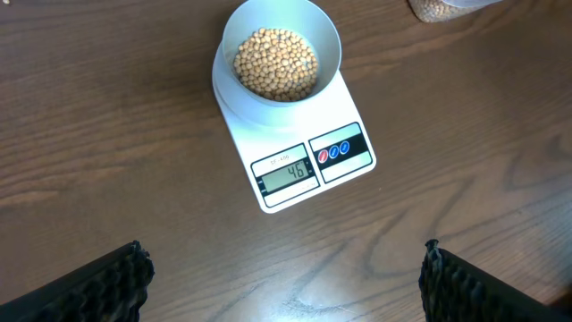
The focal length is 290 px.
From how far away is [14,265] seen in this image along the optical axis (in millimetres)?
297

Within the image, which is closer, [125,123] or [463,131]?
[125,123]

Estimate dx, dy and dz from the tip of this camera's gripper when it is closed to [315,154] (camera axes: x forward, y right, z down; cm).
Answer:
(24.8, 3.3, -4.2)

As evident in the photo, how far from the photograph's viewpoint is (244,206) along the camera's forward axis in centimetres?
34.1

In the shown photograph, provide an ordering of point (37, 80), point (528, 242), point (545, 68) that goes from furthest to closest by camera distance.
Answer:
point (545, 68) > point (528, 242) > point (37, 80)

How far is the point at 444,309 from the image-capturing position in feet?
0.28

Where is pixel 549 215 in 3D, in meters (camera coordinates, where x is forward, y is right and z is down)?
(0.400, 0.363, 0.075)

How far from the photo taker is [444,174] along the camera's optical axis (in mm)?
386

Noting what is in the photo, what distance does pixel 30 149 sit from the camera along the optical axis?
0.32m

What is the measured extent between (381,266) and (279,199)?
0.15 metres

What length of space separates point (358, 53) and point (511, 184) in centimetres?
27.9

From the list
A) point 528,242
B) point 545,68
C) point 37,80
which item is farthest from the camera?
point 545,68

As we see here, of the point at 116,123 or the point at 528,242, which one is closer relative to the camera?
the point at 116,123

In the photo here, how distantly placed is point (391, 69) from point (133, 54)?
0.33m

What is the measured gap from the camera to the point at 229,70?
27.6cm

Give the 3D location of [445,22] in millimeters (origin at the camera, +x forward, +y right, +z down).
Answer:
(423, 231, -203)

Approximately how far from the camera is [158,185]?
0.33 meters

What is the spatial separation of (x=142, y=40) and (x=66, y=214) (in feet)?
0.72

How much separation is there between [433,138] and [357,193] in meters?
0.13

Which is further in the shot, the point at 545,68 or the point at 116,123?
the point at 545,68

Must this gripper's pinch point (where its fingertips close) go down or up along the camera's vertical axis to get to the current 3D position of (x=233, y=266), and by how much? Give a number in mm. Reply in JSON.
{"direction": "down", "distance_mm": 86}

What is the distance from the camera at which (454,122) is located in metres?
0.40

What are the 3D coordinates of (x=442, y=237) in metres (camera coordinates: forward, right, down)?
(0.372, 0.199, 0.098)

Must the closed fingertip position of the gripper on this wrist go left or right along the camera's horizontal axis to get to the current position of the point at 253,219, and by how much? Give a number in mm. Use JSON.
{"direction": "left", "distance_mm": 40}

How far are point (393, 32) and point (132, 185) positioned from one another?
394mm

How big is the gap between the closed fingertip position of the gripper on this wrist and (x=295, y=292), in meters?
0.27

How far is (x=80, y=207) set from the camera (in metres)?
0.31
